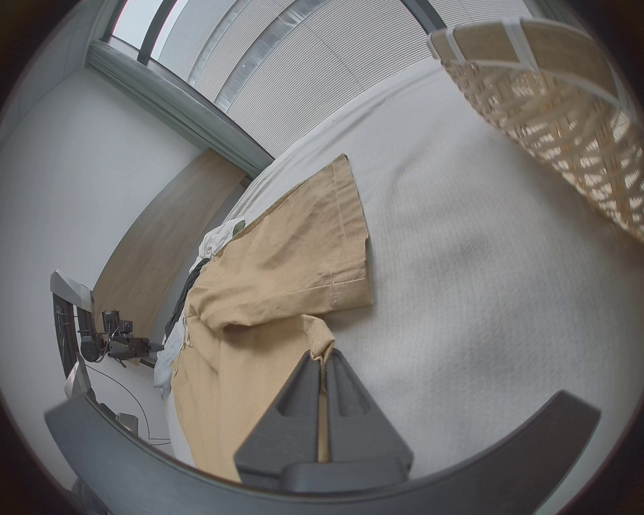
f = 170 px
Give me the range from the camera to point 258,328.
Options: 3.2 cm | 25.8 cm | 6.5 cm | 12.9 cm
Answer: 12.9 cm
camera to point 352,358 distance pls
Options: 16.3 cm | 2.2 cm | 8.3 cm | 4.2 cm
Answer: 8.3 cm
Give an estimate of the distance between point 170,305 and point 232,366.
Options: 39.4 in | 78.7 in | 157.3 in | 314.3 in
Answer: 39.4 in
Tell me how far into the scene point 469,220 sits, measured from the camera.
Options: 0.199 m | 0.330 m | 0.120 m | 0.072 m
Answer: 0.072 m
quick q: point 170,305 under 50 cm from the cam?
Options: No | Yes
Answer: No
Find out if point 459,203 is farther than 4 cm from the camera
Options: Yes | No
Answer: Yes
